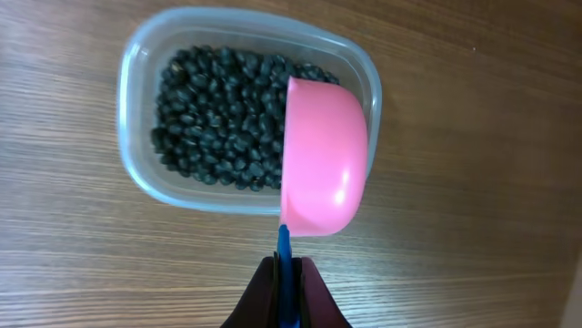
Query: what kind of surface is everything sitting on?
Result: it's all on a brown surface that looks like wood.
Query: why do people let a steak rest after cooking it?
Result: so it keeps its juices
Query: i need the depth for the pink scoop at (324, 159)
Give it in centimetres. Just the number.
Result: 11
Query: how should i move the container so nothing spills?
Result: keep it level and move it slowly, since it's open and full of loose pieces.
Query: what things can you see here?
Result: a pale container, small dark pieces, a pink scoop-like tool and a black gripper
